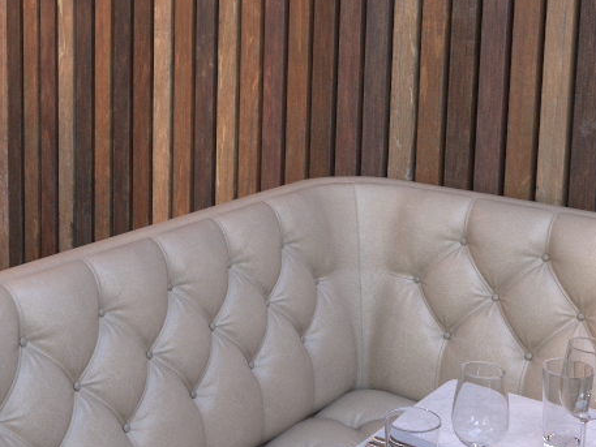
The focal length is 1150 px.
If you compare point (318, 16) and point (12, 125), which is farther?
point (12, 125)

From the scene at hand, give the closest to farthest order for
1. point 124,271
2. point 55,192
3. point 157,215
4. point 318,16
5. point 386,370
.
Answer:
1. point 124,271
2. point 386,370
3. point 318,16
4. point 157,215
5. point 55,192

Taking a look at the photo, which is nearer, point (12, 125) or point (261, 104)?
point (261, 104)

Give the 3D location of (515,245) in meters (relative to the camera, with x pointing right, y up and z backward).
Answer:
(0.59, -0.06, -3.18)

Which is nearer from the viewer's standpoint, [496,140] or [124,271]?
[124,271]

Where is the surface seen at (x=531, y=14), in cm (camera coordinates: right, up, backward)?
(66, 59, -325)

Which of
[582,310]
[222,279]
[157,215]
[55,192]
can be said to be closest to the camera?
[222,279]

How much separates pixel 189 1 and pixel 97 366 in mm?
1722

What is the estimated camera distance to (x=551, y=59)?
3.25m

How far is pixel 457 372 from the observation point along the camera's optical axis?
10.7 feet

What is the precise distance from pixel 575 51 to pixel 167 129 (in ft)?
4.93

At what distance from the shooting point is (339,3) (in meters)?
3.62

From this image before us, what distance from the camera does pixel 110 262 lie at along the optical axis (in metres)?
2.65

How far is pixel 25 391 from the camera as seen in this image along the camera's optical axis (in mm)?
2389

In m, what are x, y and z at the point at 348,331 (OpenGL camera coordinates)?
(0.14, -0.30, -3.34)

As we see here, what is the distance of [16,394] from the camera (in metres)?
2.38

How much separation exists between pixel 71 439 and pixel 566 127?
5.35ft

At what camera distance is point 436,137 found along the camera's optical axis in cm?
349

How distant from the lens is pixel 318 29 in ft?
12.0

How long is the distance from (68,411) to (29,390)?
0.39ft

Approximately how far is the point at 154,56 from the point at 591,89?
1.58m

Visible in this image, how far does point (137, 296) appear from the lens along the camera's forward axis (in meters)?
2.67

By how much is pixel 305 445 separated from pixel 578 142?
1.12 metres
